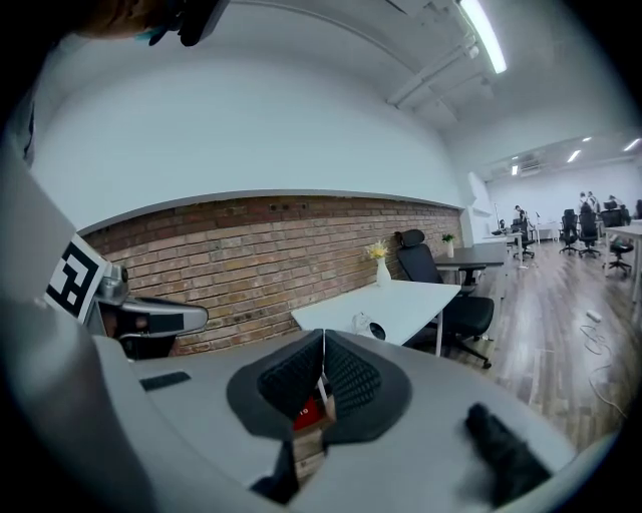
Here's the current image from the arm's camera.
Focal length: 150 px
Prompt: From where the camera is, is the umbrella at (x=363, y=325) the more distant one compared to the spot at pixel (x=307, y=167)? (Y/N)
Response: N

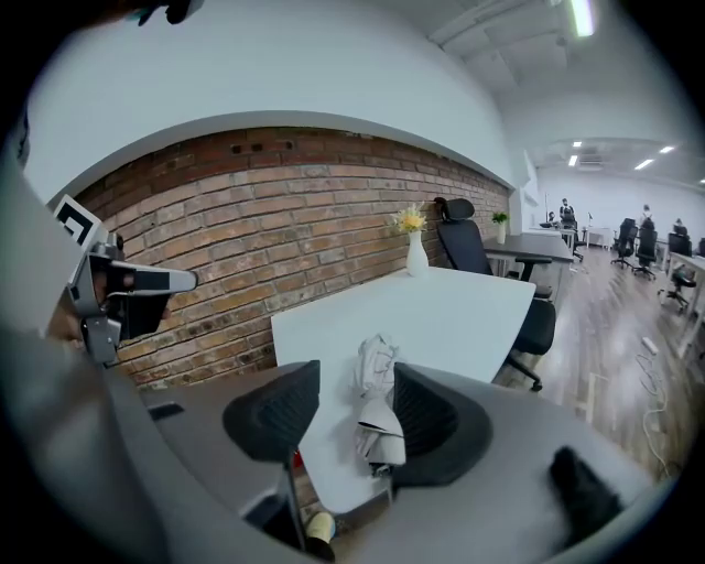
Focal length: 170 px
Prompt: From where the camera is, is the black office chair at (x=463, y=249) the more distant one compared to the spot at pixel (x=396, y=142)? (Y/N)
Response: Y

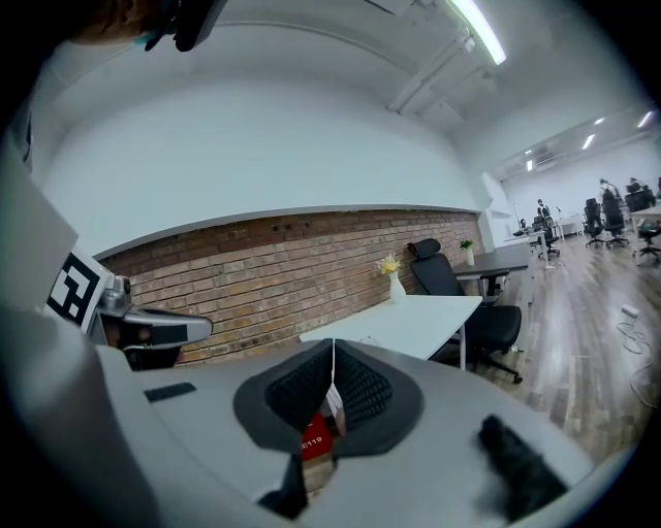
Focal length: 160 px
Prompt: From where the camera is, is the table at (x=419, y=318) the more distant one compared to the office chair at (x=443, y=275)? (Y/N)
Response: N

